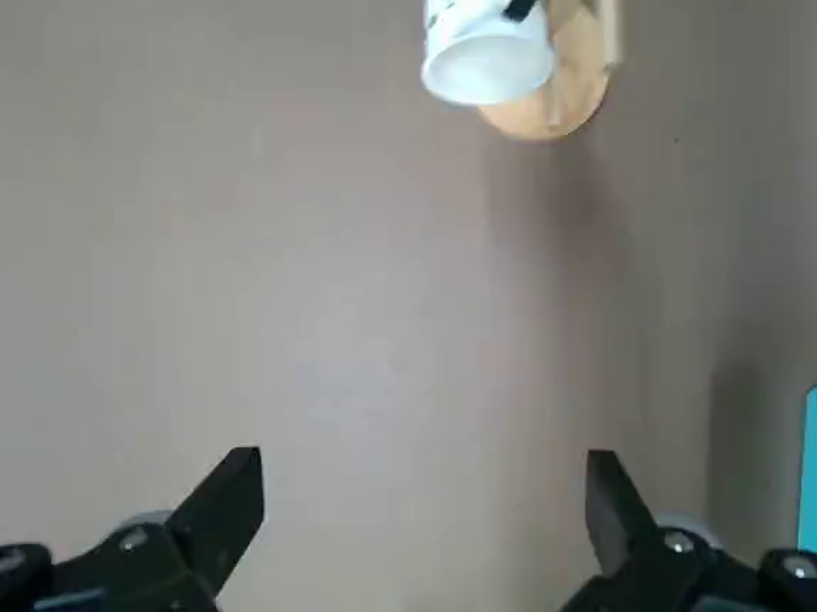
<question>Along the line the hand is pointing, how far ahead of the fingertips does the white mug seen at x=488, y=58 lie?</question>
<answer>Roughly 25.8 cm.</answer>
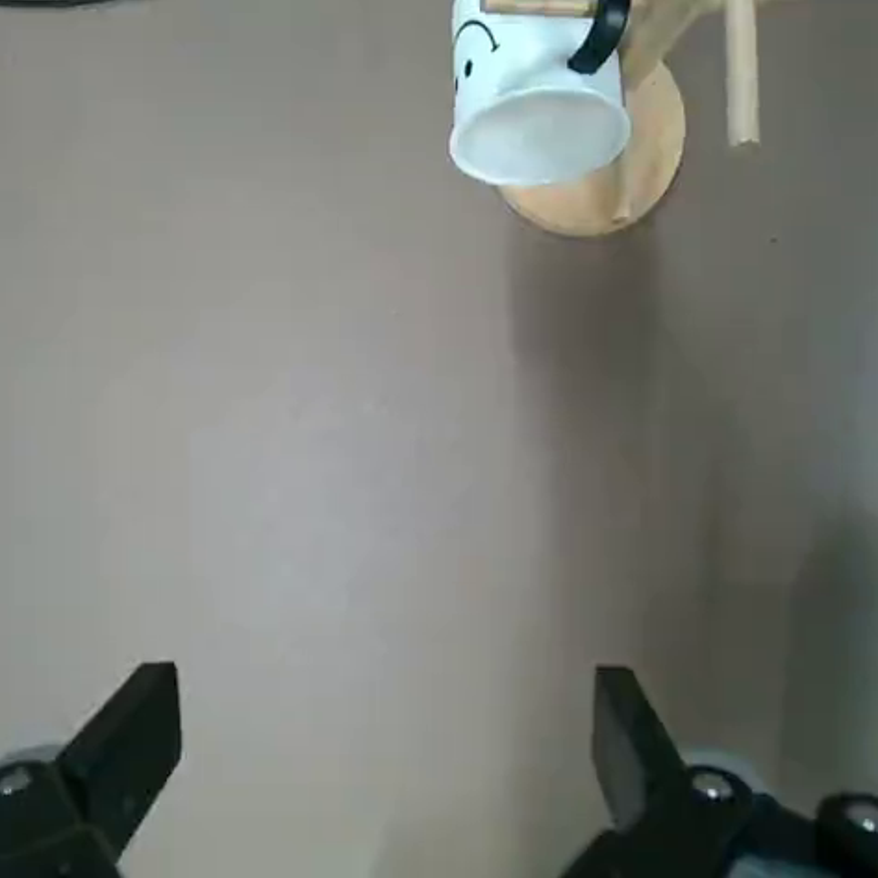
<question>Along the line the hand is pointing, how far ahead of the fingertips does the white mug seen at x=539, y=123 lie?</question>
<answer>Roughly 23.8 cm.</answer>
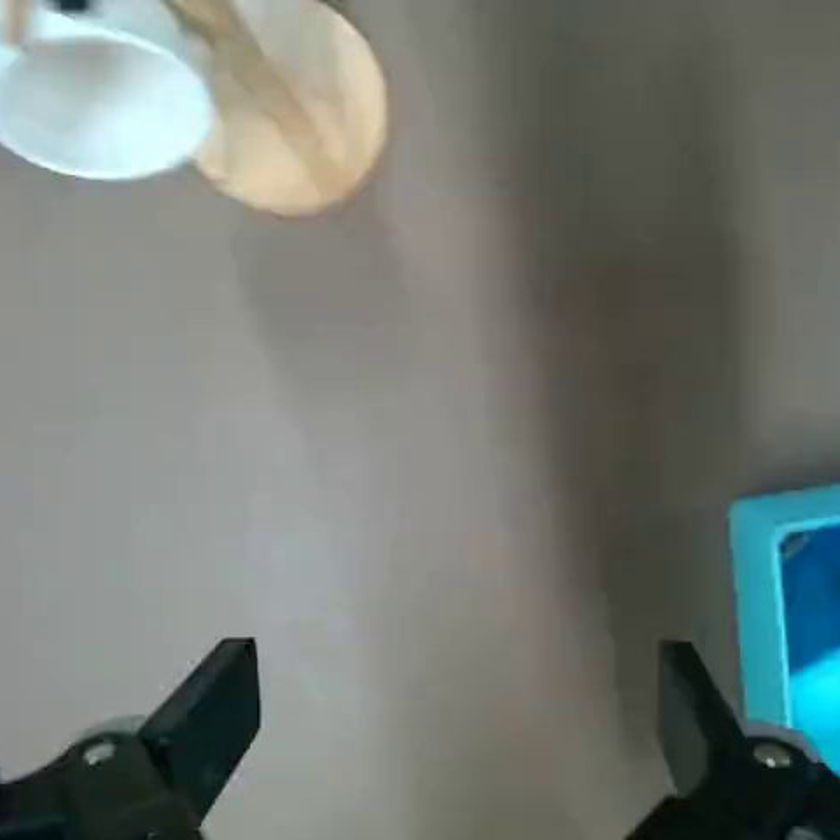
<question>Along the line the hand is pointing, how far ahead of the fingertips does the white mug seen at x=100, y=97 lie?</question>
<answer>Roughly 18.6 cm.</answer>
